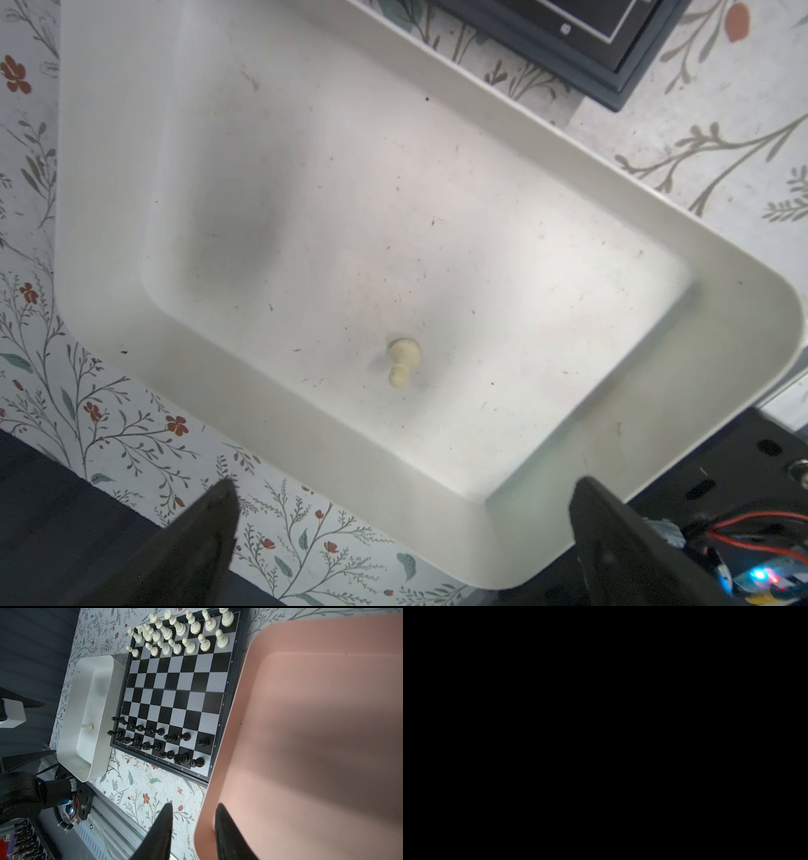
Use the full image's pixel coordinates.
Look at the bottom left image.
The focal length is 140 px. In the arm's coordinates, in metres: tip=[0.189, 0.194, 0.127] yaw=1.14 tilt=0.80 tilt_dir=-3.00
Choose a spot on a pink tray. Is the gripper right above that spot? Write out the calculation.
Pink tray: pixel (326, 717)
Going straight down, the gripper lands at: (234, 783)
Offset right in the picture ≈ 0.106 m
Offset up in the picture ≈ 0.072 m
Picture right, in the arm's axes = (cos(yaw), sin(yaw)) = (cos(1.14), sin(1.14)) = (0.418, 0.909)
Picture up, in the arm's axes = (-sin(yaw), cos(yaw)) = (-0.909, 0.418)
Move = offset right · picture right + offset up · picture up = 0.106 · (0.418, 0.909) + 0.072 · (-0.909, 0.418) = (-0.021, 0.126) m
Goal = tip + move = (0.189, 0.194) + (-0.021, 0.126) = (0.168, 0.320) m
Length of the move = √((-0.021)² + 0.126²) = 0.128 m
Lined up (within 0.02 m)? 0.128 ≥ 0.02, so no
